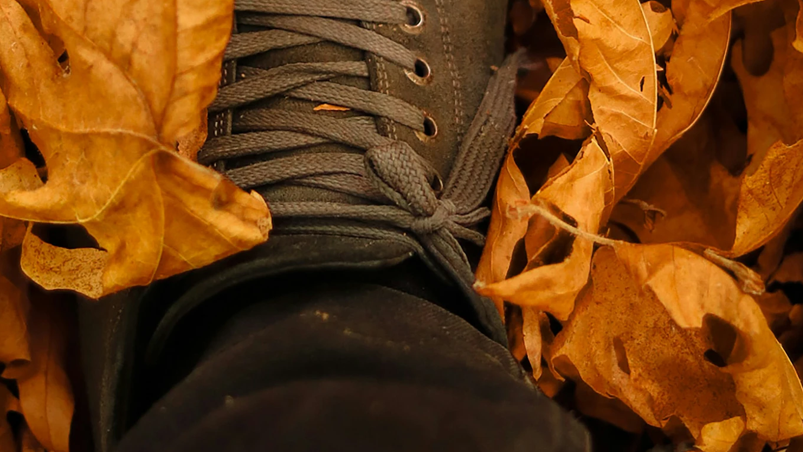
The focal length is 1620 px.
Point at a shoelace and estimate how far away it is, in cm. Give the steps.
Location: (357, 131)
Opposite edges: (231, 38), (483, 217)
Apparent span = sqrt((483 - 231)**2 + (217 - 38)**2) = 309 px
Actual span ~ 7.3 cm
Distance = focal length * actual span / apparent span = 1620 * 7.3 / 309 = 38.3 cm
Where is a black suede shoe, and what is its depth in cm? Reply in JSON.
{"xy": [319, 66], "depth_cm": 39.4}
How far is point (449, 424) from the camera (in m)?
0.291
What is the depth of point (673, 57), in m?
0.385
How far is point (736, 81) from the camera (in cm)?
42.6
